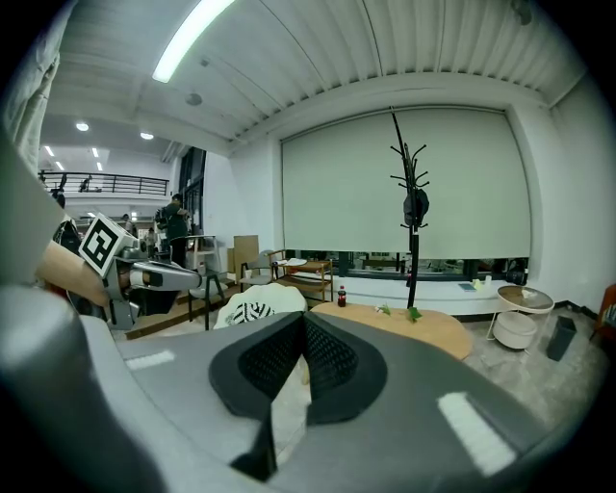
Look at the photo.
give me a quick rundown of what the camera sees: It's an indoor room with a big pale roller blind on the far wall and a black coat stand in front of it. There's a low wooden table with a dark bottle and some green leaves on it, plus chairs and a wooden cart behind. Another gripper with a black and white marker is on the left, and people are standing in the background.
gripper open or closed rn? Partly open, fingertips close together
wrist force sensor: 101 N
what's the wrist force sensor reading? 101 N
how far is point (x=308, y=168) from the table @ (x=423, y=325) in real life
[meters] No need to be exact. 2.1
If I'm looking through this camera, how far away is point (x=308, y=168) in meters? No need to be exact. 1.9
